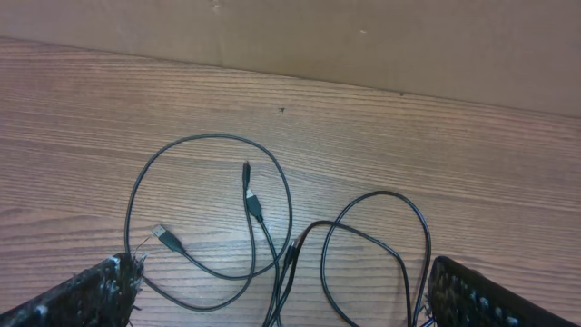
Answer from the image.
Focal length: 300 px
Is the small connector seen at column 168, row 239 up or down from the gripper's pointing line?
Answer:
down
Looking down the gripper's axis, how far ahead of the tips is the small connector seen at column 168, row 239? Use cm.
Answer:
22.9
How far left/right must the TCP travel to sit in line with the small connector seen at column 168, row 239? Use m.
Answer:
0.155 left
